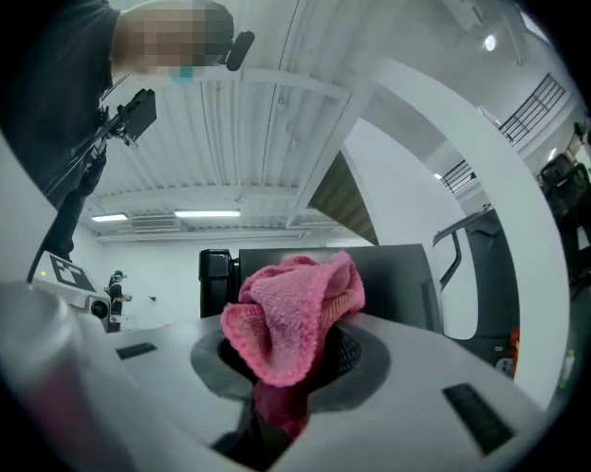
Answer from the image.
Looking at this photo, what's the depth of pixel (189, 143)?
1.40 m
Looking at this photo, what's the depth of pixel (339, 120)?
1.25 m
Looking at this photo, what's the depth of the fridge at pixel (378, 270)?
0.20 m
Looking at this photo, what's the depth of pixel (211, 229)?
3.33 m
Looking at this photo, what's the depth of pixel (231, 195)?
2.24 m
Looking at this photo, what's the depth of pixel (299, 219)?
3.45 m
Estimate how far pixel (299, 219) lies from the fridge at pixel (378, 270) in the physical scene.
3.28 m
